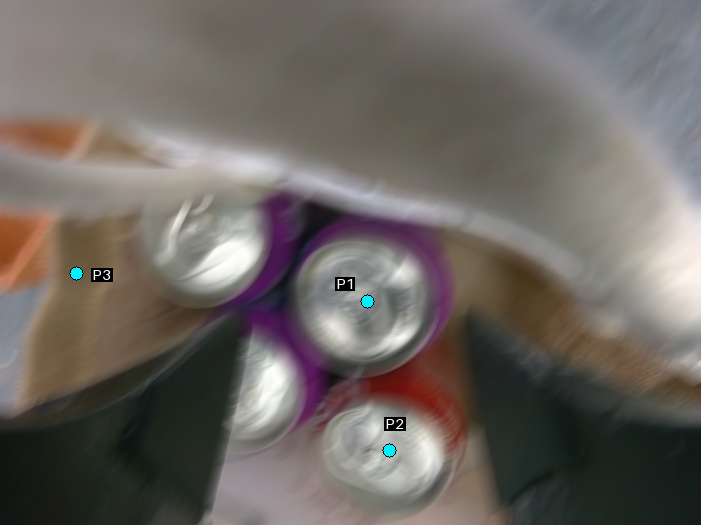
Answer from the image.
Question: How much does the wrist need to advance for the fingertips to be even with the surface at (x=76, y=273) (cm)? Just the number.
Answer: 2.2

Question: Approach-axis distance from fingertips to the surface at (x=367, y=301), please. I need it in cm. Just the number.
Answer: 1.1

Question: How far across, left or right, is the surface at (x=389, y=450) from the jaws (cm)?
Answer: right by 1.5

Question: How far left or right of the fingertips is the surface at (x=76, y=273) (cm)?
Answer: left by 10.7

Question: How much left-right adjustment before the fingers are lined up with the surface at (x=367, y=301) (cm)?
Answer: right by 0.6

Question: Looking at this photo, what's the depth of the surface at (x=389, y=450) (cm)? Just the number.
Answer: 16.8

